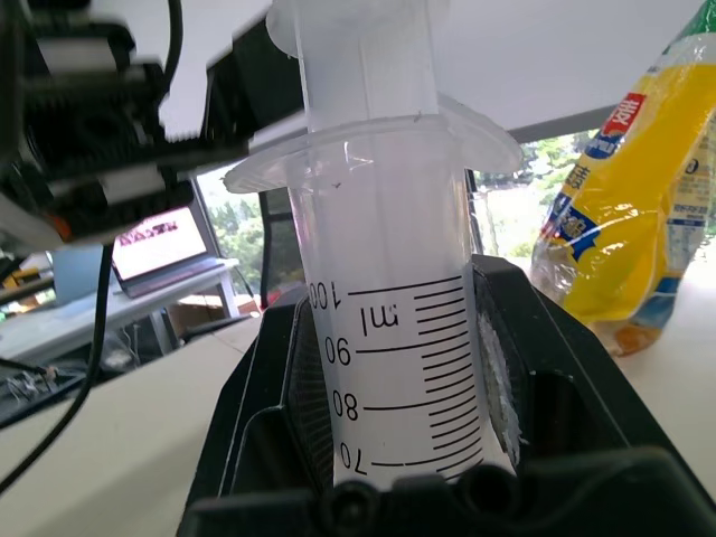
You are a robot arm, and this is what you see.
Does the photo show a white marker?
no

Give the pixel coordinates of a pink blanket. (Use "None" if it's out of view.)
None

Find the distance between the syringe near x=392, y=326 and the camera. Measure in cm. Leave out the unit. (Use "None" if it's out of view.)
8.0

